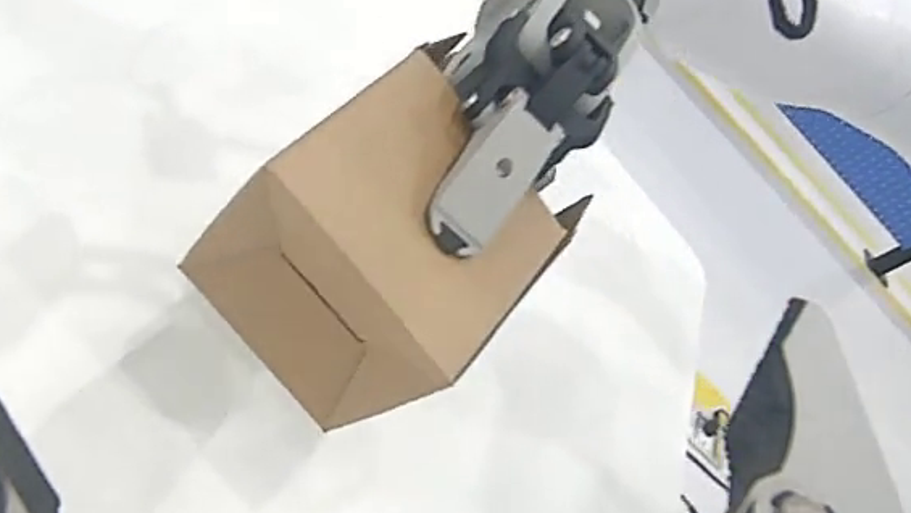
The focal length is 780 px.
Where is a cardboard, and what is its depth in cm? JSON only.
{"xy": [323, 265], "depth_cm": 23.2}
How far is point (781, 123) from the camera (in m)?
2.940
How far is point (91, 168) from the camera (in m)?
0.346
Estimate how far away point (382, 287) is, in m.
0.226
